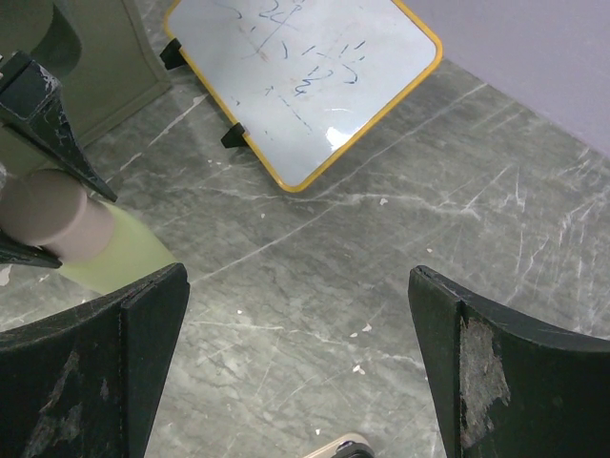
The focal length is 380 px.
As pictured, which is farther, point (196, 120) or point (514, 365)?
point (196, 120)

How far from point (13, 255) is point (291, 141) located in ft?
0.888

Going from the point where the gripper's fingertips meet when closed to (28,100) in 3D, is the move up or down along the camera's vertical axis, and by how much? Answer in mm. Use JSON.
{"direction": "up", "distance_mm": 65}

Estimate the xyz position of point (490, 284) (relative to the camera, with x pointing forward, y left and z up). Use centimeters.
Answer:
(41.6, -19.9, -6.5)

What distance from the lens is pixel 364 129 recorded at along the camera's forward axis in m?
0.375

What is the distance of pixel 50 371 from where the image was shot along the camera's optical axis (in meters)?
0.069

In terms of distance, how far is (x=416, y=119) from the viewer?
0.491m

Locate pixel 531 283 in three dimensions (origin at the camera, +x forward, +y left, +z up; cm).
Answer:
(42.1, -24.8, -6.5)

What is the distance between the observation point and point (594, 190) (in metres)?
0.477

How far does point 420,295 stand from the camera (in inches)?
5.32

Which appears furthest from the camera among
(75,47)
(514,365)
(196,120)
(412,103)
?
(412,103)

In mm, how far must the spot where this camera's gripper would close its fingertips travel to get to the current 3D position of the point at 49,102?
126

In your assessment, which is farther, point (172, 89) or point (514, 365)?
point (172, 89)

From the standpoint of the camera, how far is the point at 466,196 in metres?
0.455

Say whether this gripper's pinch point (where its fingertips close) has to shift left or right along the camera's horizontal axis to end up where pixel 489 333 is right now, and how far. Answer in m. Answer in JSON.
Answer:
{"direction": "right", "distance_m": 0.044}

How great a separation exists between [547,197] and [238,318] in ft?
1.314

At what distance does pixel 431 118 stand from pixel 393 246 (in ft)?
0.631

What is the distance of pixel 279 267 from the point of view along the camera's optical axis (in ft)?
1.314

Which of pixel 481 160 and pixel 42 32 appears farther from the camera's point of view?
pixel 481 160

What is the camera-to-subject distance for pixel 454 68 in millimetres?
533

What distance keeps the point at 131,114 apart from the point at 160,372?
41.4 cm

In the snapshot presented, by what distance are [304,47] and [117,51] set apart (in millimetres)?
203

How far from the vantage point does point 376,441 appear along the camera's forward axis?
347 millimetres

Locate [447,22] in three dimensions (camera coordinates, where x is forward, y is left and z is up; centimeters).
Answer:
(50.4, -18.4, 27.6)

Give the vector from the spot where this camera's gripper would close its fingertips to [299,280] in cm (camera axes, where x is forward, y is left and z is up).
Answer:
(24.8, 1.0, -4.0)

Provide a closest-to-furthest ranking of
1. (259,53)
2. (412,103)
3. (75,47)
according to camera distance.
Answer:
(75,47) < (259,53) < (412,103)

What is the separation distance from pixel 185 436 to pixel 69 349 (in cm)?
31.4
